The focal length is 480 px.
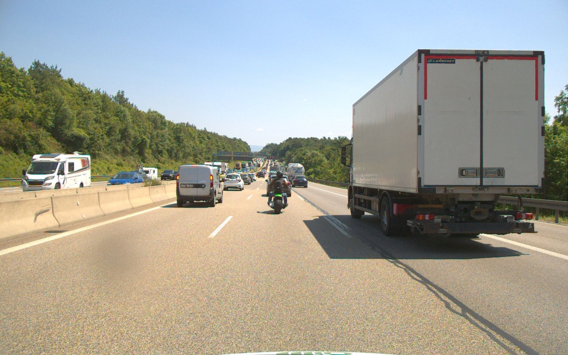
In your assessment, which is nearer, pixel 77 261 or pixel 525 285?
pixel 525 285

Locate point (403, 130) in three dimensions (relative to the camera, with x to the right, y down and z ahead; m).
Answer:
(2.58, -0.96, 10.74)

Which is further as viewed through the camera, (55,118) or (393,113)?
(55,118)

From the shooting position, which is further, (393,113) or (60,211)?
(60,211)

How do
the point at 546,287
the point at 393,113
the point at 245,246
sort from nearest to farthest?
the point at 546,287, the point at 245,246, the point at 393,113

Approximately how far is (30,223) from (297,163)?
219 feet

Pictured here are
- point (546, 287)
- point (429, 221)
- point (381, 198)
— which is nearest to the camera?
point (546, 287)

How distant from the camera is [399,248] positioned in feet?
33.4

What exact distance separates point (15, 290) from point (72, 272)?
45.4 inches

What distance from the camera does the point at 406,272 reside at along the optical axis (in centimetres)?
769

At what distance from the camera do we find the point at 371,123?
14.2 meters

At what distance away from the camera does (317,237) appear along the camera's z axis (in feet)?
39.4

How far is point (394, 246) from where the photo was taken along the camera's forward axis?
10.6 m

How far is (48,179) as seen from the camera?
30733 millimetres

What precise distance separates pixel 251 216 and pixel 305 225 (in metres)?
3.32

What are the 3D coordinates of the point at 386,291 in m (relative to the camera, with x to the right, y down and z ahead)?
(1.32, 1.51, 6.48)

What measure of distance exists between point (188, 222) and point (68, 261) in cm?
716

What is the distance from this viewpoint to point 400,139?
36.2ft

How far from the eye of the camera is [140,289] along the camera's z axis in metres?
6.41

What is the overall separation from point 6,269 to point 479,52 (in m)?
9.12

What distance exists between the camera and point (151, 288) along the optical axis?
644cm

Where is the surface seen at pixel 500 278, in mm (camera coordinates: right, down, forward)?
(3236, 1510, 7314)

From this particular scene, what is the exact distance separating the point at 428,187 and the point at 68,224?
1014 cm
